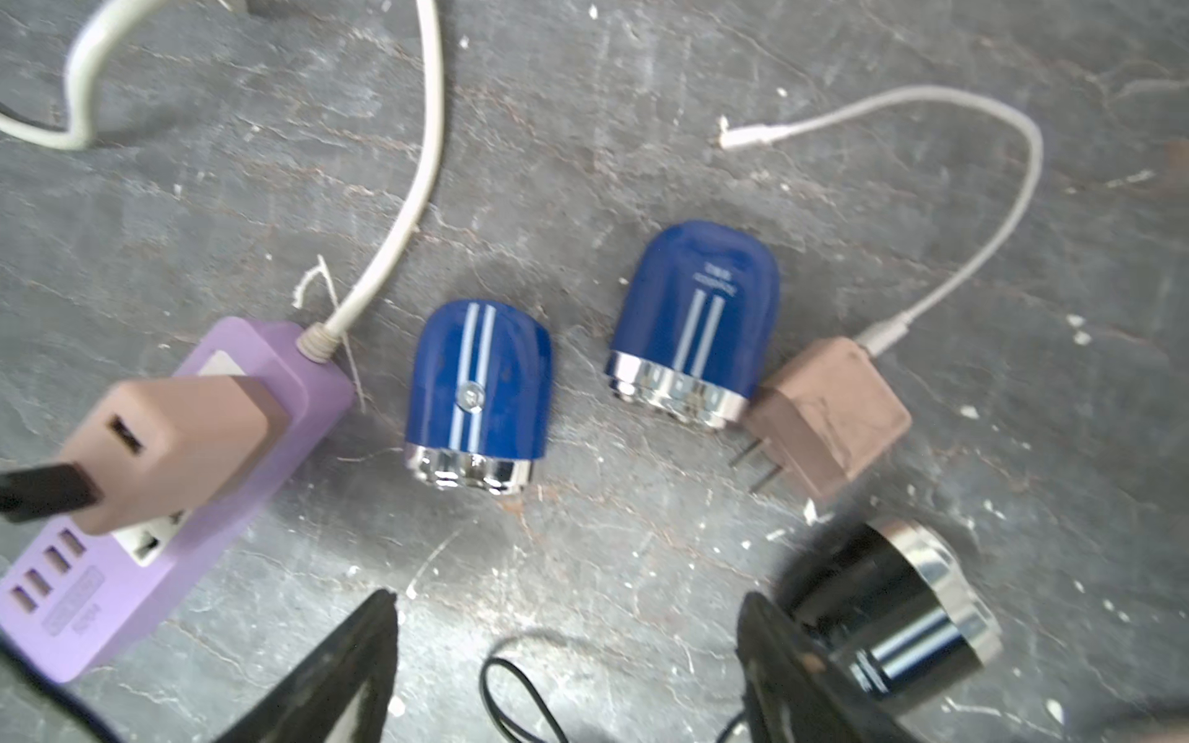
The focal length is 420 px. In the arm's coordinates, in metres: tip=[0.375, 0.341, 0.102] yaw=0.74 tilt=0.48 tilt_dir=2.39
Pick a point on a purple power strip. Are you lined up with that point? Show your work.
Purple power strip: at (84, 602)
Going straight down, the gripper lands at: (584, 498)
Gap right in the image ≈ -0.198 m
Gap up in the image ≈ -0.034 m
Image right, in the arm's axes = (cos(yaw), sin(yaw)) = (cos(0.74), sin(0.74)) = (0.738, 0.674)
Image up, in the arm's axes = (-sin(yaw), cos(yaw)) = (-0.674, 0.738)
Move = gap right × image right + gap up × image up = -0.198 × (0.738, 0.674) + (-0.034) × (-0.674, 0.738) = (-0.123, -0.159) m
New position = tip + move = (0.375, 0.341) + (-0.123, -0.159) = (0.252, 0.182) m
Length of the move = √((-0.123)² + (-0.159)²) = 0.201 m
Lined up (within 0.02 m)? 0.201 ≥ 0.02, so no
